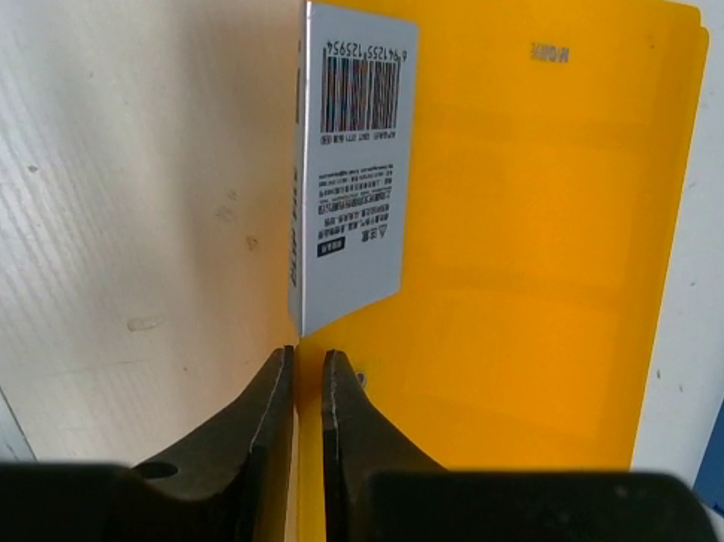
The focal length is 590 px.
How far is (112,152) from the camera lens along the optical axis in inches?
8.04

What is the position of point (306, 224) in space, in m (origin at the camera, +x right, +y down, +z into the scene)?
(-0.013, -0.011, 0.133)

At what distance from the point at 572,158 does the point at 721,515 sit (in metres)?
0.239

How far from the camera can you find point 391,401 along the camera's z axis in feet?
0.628

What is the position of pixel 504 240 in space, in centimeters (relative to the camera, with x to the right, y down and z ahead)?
(5.6, -1.2, 23.5)

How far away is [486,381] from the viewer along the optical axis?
226 mm

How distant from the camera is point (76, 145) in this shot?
0.200 metres

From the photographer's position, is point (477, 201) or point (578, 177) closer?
point (477, 201)

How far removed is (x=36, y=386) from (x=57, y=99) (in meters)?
0.106

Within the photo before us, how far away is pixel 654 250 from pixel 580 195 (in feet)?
0.185

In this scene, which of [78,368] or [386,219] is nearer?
[386,219]

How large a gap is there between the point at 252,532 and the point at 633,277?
25.3 centimetres

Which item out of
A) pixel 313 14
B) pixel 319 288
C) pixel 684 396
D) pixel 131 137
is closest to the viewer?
pixel 313 14

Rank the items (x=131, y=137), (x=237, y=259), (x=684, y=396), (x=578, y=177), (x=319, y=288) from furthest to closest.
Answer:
(x=684, y=396)
(x=578, y=177)
(x=237, y=259)
(x=131, y=137)
(x=319, y=288)

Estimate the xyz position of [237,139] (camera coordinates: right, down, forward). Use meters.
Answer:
(-0.046, -0.049, 0.218)

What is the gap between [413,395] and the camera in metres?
0.198

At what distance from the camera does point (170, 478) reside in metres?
0.068

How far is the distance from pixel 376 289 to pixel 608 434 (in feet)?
0.627

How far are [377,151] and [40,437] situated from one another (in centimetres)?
17.7

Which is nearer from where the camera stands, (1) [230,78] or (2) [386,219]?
(2) [386,219]

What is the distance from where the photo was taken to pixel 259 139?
221 mm

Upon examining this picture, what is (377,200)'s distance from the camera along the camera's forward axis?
14.8 centimetres

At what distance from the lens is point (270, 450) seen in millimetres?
87
